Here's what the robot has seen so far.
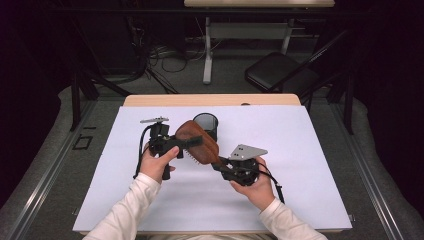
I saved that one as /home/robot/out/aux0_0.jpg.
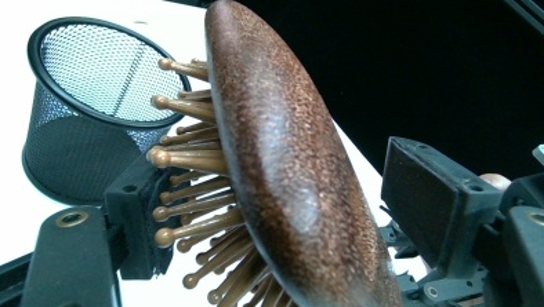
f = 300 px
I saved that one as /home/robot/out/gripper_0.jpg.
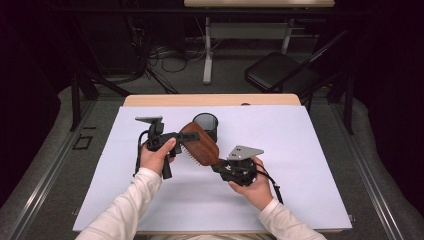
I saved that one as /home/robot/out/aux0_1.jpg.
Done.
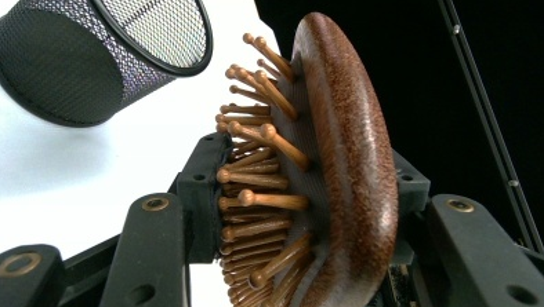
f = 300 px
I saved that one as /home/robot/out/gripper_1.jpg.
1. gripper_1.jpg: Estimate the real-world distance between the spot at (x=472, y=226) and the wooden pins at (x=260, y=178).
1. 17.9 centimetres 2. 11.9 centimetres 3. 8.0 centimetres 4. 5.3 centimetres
4. 5.3 centimetres
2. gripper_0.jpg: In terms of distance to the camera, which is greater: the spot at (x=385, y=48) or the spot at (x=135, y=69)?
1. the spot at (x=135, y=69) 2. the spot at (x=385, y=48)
2. the spot at (x=385, y=48)
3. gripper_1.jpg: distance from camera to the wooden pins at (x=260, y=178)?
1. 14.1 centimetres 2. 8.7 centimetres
2. 8.7 centimetres
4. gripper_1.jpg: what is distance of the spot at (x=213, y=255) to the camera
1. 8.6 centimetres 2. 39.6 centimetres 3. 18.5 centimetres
1. 8.6 centimetres
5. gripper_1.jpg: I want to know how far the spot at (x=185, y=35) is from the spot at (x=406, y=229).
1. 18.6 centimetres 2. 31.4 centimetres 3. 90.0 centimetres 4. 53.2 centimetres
1. 18.6 centimetres
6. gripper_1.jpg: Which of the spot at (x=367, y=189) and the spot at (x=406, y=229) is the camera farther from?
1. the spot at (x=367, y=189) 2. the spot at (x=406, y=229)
2. the spot at (x=406, y=229)
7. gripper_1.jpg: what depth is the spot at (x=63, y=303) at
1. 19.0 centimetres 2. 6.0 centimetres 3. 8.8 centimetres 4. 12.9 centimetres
2. 6.0 centimetres
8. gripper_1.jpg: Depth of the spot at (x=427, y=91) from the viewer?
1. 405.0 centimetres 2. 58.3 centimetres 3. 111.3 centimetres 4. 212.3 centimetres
3. 111.3 centimetres
